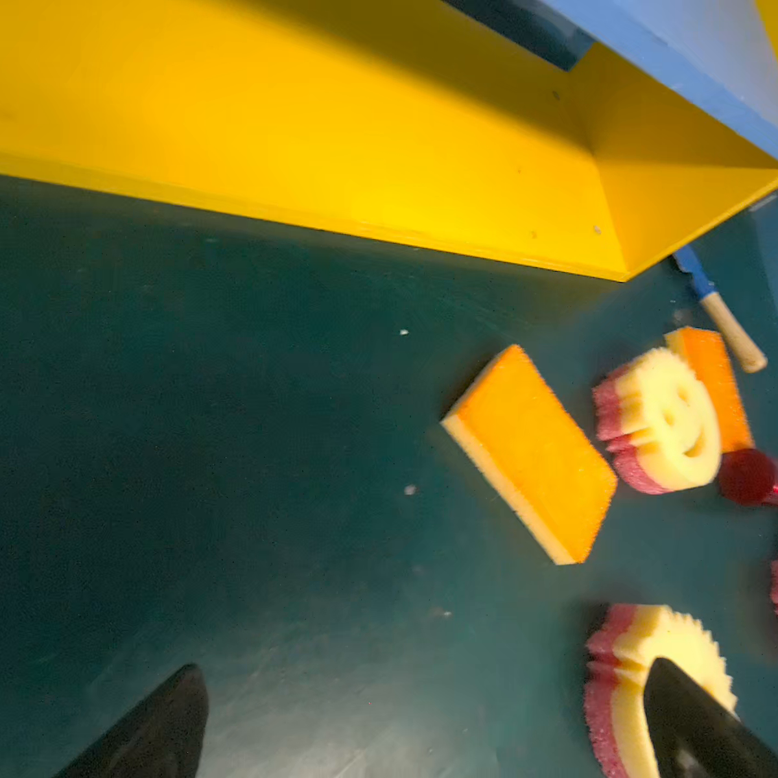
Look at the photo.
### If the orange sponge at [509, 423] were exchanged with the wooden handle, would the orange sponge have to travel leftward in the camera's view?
no

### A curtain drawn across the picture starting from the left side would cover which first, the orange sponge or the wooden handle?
the orange sponge

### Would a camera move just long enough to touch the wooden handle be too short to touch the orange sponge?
no

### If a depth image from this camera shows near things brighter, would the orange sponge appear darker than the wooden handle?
no

